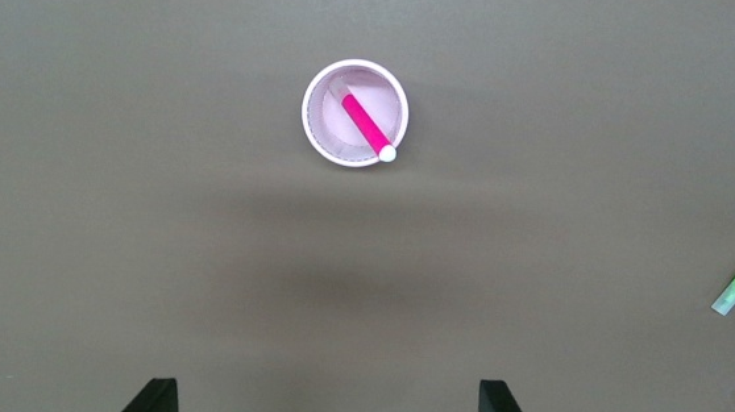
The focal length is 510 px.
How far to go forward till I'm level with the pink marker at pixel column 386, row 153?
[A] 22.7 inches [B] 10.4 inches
[B]
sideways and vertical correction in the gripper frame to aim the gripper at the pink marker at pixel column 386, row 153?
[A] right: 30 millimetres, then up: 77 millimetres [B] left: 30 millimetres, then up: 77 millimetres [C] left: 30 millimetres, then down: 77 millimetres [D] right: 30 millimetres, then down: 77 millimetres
[A]
